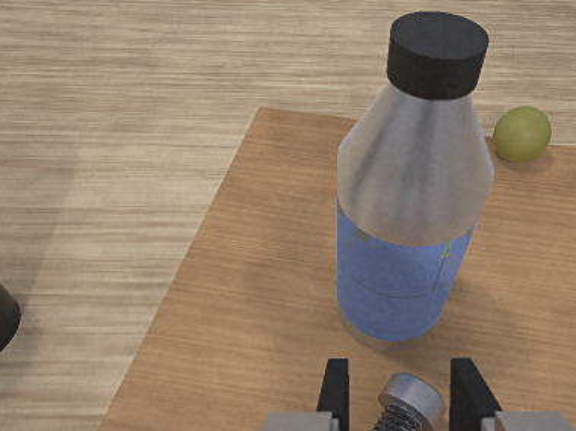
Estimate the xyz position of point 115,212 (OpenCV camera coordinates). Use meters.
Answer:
(-0.113, 0.001, 0.319)

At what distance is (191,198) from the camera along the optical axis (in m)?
0.323

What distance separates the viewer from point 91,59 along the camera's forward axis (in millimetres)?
464

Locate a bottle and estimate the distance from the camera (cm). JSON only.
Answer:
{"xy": [411, 183], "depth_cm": 14.0}

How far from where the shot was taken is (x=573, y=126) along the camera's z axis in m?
0.348

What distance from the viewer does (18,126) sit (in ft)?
1.298

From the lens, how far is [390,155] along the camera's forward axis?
141mm

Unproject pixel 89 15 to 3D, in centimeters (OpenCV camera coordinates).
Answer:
(-20.0, -20.7, 52.8)

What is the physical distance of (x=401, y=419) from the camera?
17.7 cm

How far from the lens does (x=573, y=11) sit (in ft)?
1.631

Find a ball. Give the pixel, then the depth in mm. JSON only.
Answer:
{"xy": [522, 135], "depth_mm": 290}

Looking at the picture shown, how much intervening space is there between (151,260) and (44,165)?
0.133 metres

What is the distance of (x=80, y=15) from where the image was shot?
52.9cm
